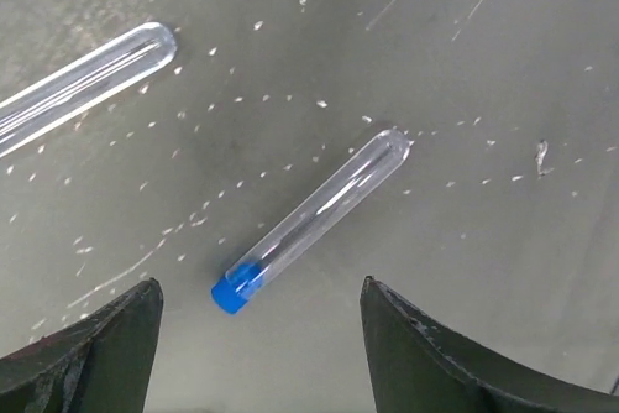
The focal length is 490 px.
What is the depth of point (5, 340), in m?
0.18
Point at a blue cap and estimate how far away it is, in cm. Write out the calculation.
Position in the image: (232, 291)
Edge pixels: (218, 305), (259, 265)
Size in pixels = √((259 − 218)² + (305 − 265)²) = 57 px
True size ≈ 2.0 cm
Depth = focal length × true size / size in pixels = 490 × 2.0 / 57 = 17.2 cm
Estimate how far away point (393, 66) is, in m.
0.15
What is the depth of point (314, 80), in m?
0.15
